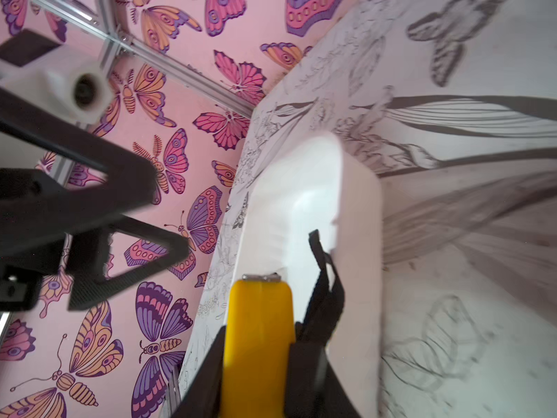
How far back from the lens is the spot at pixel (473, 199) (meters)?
In camera coordinates, the spot at pixel (473, 199) has a depth of 0.157 meters.

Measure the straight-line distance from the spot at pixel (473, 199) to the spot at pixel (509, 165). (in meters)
The distance of the spot at pixel (473, 199) from the spot at pixel (509, 165) is about 0.024 meters.

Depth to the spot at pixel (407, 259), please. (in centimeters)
The spot at pixel (407, 259) is at a depth of 18.1 centimeters.

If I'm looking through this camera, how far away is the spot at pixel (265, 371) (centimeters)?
The spot at pixel (265, 371) is at a depth of 6.5 centimeters.

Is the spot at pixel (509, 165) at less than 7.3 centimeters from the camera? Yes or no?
No

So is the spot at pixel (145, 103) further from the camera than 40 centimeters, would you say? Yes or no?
Yes

